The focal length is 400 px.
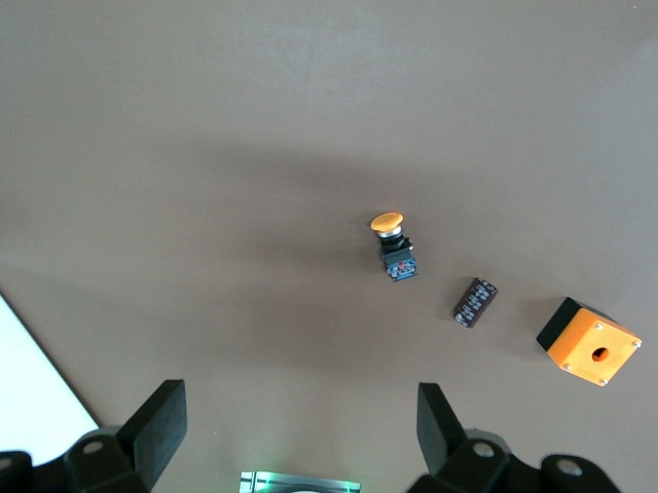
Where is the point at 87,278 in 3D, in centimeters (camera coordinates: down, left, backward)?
(4.0, 31.9, -51.7)

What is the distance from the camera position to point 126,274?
51.5 centimetres

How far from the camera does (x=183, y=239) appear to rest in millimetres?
499

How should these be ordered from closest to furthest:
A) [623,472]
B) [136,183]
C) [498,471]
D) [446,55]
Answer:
[498,471] < [446,55] < [136,183] < [623,472]

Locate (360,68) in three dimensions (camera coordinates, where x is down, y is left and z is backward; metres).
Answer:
(-0.195, -0.031, -0.430)

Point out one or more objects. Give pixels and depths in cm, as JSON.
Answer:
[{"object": "orange-capped button", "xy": [394, 247], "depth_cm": 47.9}]

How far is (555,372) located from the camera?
0.577 metres

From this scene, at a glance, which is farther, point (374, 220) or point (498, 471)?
point (374, 220)

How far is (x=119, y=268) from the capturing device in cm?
51.2

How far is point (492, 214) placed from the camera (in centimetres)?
49.0

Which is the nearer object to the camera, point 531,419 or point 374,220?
point 374,220

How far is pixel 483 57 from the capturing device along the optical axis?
427 mm

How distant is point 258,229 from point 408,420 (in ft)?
1.221

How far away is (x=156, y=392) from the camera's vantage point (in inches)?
5.38

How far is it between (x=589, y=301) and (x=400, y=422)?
0.321m

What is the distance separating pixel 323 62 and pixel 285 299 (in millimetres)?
293

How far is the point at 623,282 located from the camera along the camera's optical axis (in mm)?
525

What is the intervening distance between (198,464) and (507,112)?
67.7 cm
